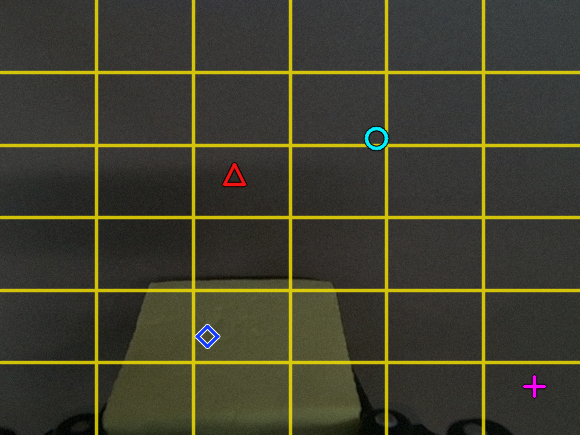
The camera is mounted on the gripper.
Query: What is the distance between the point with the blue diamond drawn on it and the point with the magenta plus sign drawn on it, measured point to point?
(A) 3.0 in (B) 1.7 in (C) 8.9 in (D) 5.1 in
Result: D
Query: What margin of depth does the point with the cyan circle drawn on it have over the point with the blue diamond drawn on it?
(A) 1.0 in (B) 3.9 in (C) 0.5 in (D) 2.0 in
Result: A
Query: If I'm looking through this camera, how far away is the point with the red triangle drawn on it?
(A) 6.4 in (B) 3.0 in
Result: A
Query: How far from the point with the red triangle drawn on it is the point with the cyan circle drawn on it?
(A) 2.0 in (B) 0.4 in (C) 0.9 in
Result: A
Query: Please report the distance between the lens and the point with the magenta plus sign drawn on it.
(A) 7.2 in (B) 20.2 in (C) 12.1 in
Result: A
